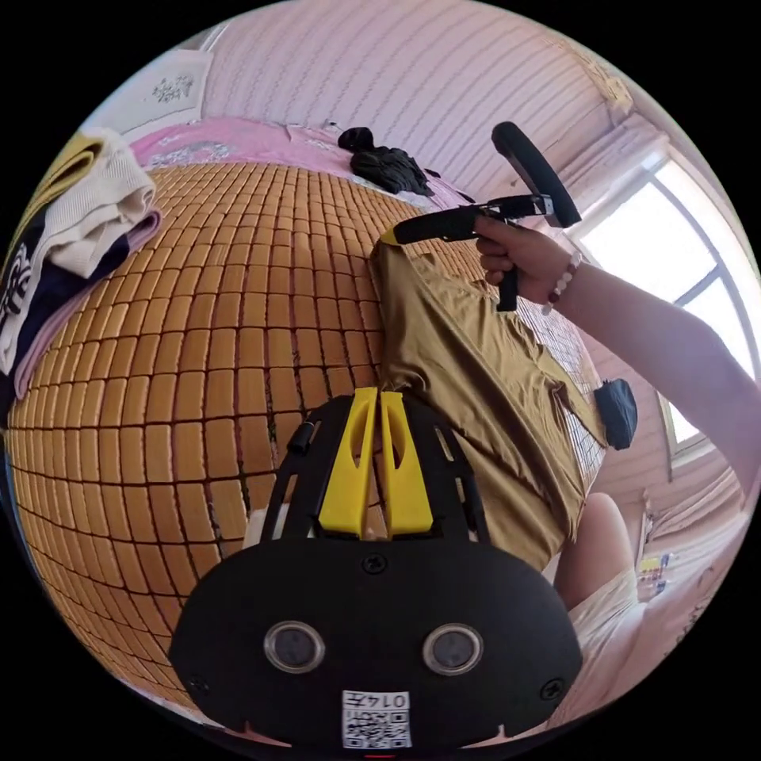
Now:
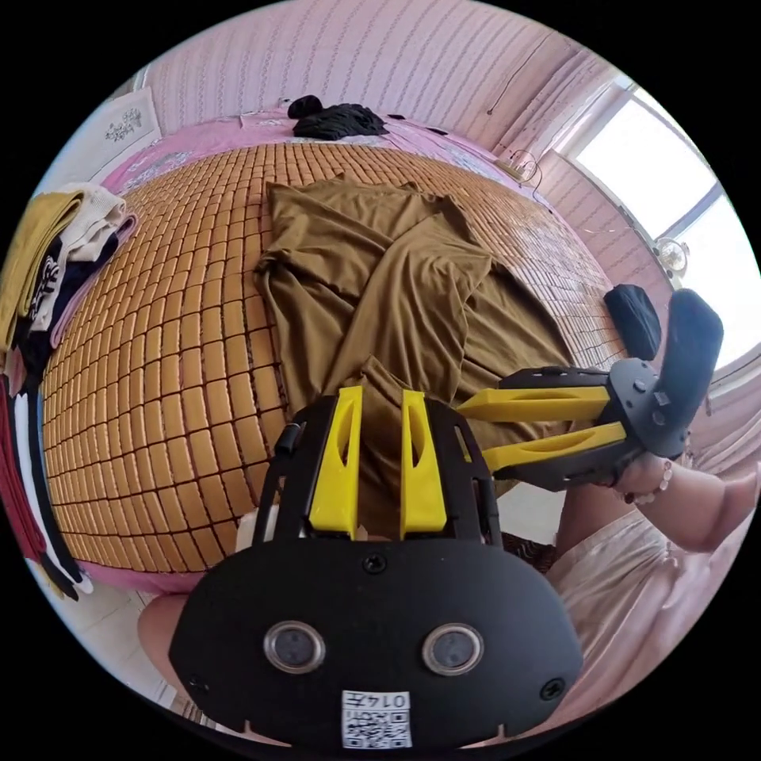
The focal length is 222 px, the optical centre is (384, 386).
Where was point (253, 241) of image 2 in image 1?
[358, 344]
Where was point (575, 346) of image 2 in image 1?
[580, 455]
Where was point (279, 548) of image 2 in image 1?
on the gripper
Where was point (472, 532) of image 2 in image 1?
on the gripper
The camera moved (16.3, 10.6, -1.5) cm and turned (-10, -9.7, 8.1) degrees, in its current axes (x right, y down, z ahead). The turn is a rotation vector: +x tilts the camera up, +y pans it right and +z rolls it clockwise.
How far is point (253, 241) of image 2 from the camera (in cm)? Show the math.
Match in image 1: (358, 344)
Lens distortion: too large to triangulate
Estimated depth ≈ 21.1 cm
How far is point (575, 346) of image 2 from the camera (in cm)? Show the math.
Match in image 1: (580, 455)
Lens distortion: too large to triangulate
Estimated depth ≈ 32.7 cm
